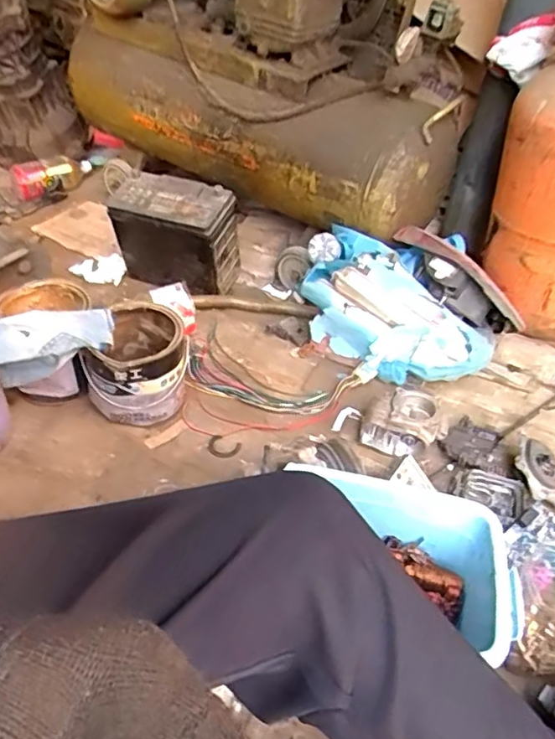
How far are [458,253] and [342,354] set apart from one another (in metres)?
0.268

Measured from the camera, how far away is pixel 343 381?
106.3cm

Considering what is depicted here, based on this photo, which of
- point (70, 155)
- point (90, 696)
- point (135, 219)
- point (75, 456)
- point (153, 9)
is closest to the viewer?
point (90, 696)

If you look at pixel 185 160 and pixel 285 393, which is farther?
pixel 185 160

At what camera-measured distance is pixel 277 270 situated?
1.318m

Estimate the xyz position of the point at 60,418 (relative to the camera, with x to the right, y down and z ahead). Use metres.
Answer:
(-0.374, 0.085, 0.966)

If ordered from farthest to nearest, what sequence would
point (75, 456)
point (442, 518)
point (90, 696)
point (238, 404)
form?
1. point (238, 404)
2. point (75, 456)
3. point (442, 518)
4. point (90, 696)

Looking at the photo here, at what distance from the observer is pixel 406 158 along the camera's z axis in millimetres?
1074

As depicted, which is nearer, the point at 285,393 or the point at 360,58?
the point at 285,393

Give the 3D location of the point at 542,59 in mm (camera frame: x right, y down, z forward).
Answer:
(431, -504, 976)

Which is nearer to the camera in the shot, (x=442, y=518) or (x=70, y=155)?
(x=442, y=518)

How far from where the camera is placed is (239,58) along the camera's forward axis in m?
1.230

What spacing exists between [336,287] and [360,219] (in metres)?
0.177

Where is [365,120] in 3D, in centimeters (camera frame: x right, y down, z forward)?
(17.0, -48.2, 113.7)

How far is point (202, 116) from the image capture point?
50.92 inches

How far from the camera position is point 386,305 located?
1.039 meters

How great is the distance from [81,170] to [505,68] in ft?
3.700

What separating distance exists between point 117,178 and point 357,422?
1001 mm

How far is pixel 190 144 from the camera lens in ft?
4.407

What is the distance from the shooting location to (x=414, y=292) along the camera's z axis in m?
1.048

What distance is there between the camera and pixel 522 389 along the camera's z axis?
1.044 meters

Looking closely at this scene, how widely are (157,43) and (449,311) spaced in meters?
0.905

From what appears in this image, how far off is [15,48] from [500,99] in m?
1.219
